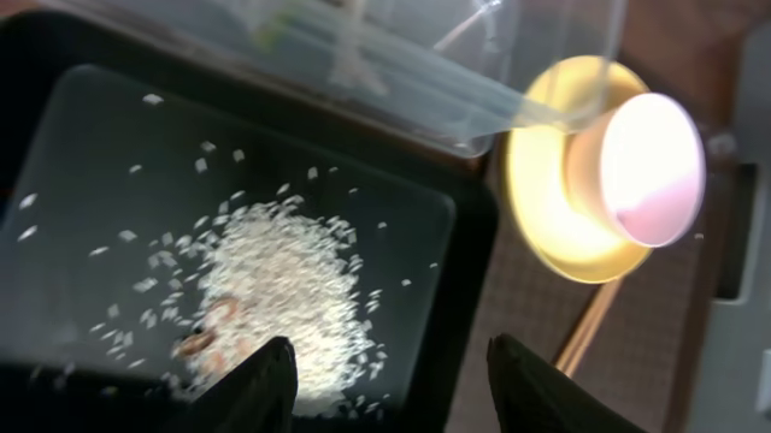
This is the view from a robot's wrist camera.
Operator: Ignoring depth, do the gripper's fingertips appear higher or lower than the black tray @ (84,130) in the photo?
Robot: lower
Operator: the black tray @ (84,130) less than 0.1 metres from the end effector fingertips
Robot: nope
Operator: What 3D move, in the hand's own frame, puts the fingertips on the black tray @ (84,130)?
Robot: 0.158 metres left, then 0.024 metres up, then 0.130 metres forward
